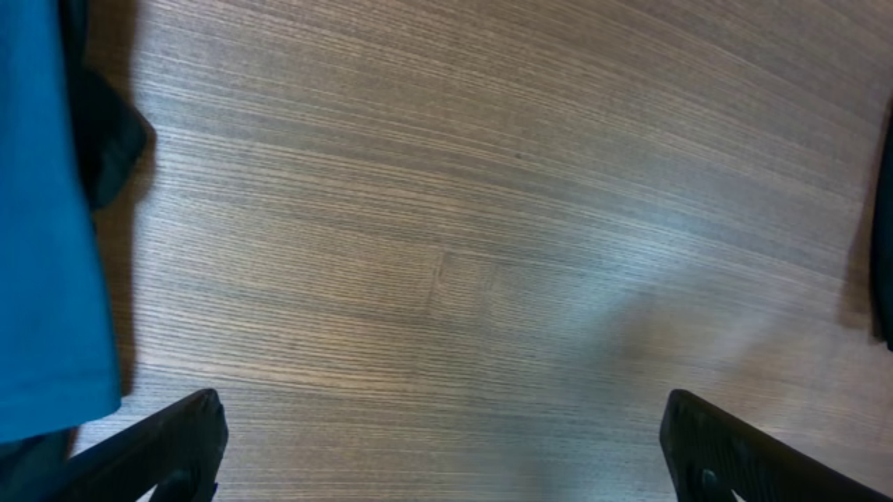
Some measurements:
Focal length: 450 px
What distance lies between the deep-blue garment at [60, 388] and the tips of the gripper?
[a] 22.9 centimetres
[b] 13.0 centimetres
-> a
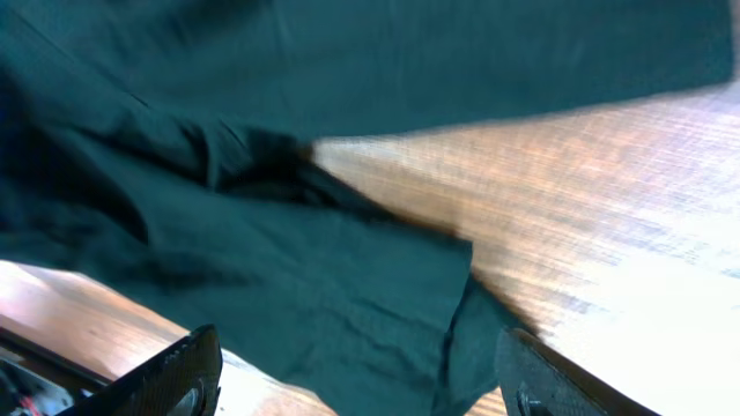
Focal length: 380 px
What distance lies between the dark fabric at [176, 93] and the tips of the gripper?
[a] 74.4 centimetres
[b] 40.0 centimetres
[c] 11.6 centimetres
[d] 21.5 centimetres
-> d
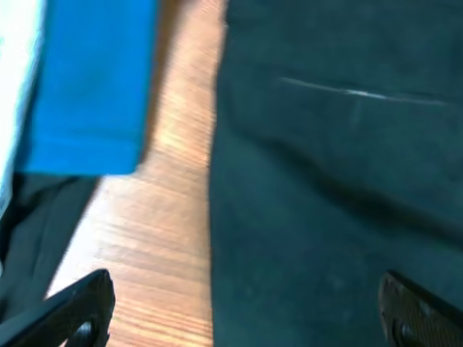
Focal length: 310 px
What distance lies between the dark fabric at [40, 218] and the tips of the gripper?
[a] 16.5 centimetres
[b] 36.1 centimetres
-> a
